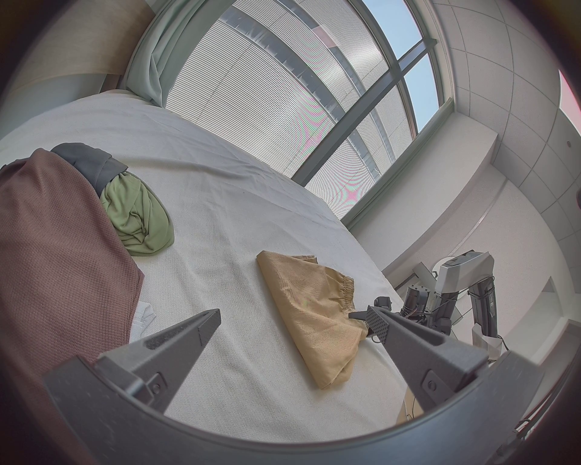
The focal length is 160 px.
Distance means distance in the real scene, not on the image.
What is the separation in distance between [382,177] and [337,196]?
71.1 cm

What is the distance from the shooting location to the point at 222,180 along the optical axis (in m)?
0.450

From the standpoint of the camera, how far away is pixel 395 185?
6.063ft

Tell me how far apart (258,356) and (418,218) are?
223.9 centimetres

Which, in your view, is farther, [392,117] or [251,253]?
[392,117]

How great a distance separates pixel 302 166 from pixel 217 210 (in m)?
1.320

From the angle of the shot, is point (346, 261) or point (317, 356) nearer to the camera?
point (317, 356)

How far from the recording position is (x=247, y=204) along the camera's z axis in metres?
0.448

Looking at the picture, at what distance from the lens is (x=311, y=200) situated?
1.205 meters

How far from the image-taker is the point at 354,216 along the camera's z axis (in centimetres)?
205.9

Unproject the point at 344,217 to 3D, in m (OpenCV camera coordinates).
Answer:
(0.756, -0.216, 2.118)

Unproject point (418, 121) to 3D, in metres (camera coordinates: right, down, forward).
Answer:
(1.768, -1.529, 1.489)

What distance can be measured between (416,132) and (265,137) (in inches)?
85.02

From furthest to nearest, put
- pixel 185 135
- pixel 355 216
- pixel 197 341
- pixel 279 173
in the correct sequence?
pixel 355 216
pixel 279 173
pixel 185 135
pixel 197 341

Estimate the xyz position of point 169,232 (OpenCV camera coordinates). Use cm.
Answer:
(-17.6, 0.0, 19.2)

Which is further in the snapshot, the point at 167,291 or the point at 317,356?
the point at 317,356

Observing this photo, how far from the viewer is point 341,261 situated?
627 millimetres

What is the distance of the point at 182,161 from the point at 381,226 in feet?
7.188

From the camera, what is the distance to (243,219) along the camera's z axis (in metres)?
0.379

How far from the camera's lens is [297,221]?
627mm

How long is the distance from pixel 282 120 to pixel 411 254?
2.471 m

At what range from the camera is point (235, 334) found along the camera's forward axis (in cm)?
17.5

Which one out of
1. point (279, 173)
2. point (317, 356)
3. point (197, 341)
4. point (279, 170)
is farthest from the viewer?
point (279, 170)
